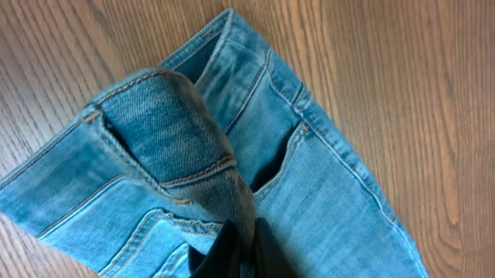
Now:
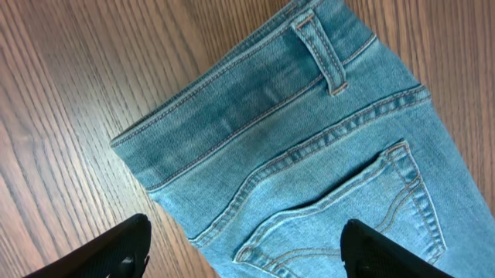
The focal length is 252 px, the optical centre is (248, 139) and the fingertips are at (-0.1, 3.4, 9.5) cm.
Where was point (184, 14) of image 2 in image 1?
[99, 30]
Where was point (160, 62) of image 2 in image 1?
[74, 79]
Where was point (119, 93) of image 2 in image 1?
[26, 111]
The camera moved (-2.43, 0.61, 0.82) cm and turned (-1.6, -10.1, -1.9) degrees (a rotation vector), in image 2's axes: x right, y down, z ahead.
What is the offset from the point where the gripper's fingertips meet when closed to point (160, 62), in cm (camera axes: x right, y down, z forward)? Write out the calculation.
Same point in image 1: (74, 79)
Lens distortion: small
Without the rotation = (74, 79) rotated by (1.6, 10.1, 1.9) degrees = (134, 73)
Parallax in x = 134 − 160 = -26 px
Pixels from centre = 134 − 248 = -114 px
Depth = (focal length × move right − pixels from centre × move ahead) ÷ parallax = (252 × (-2.43) − (-114) × 0.82) ÷ (-26) = (-612.36 − (-93.48)) ÷ (-26) = -518.88 ÷ (-26) = 20.0 cm
Right of the camera = (x − centre x) × depth ÷ focal length = (160 − 248) × 20.0 ÷ 252 = -7.0 cm
Down from the camera = (y − centre y) × depth ÷ focal length = (62 − 139) × 20.0 ÷ 252 = -6.1 cm
Offset = (right, down, depth) − fingertips = (-7.0, -6.1, 20.0) − (-0.1, 3.4, 9.5) = (-6.9, -9.5, 10.5) cm
Between the fingers? no
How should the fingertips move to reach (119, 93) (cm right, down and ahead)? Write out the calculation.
Same point in image 1: (26, 111)
Lens distortion: small
Without the rotation = (26, 111) rotated by (1.6, 10.1, 1.9) degrees = (95, 102)
Parallax in x = 95 − 119 = -24 px
Pixels from centre = 95 − 248 = -153 px
Depth = (focal length × move right − pixels from centre × move ahead) ÷ parallax = (252 × (-2.43) − (-153) × 0.82) ÷ (-24) = (-612.36 − (-125.46)) ÷ (-24) = -486.9 ÷ (-24) = 20.3 cm
Right of the camera = (x − centre x) × depth ÷ focal length = (119 − 248) × 20.3 ÷ 252 = -10.4 cm
Down from the camera = (y − centre y) × depth ÷ focal length = (93 − 139) × 20.3 ÷ 252 = -3.7 cm
Offset = (right, down, depth) − fingertips = (-10.4, -3.7, 20.3) − (-0.1, 3.4, 9.5) = (-10.3, -7.1, 10.8) cm
Between the fingers? no
